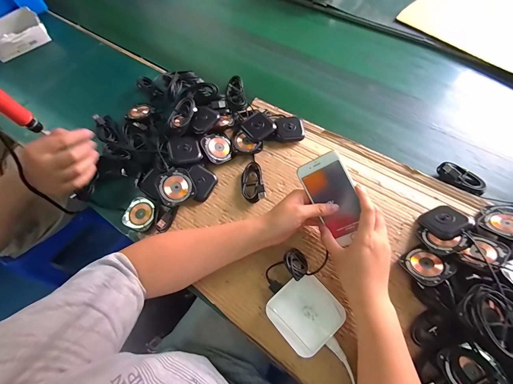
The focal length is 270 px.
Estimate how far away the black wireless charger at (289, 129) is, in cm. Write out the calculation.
Edges: (274, 133), (305, 133)
True size across the view: about 6.1 cm
Size in the image = 305 - 274 = 31 px
Depth = focal length * true size / size in the image = 270 * 6.1 / 31 = 53.1 cm
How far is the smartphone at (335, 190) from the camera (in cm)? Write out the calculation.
Edges: (307, 162), (350, 244)
True size across the view: about 13.5 cm
Size in the image = sqrt((350 - 307)^2 + (244 - 162)^2) = 93 px
Depth = focal length * true size / size in the image = 270 * 13.5 / 93 = 39.2 cm
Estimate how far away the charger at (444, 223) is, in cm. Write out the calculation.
Edges: (416, 220), (473, 221)
True size across the view: about 8.9 cm
Size in the image = sqrt((473 - 416)^2 + (221 - 220)^2) = 57 px
Depth = focal length * true size / size in the image = 270 * 8.9 / 57 = 42.2 cm
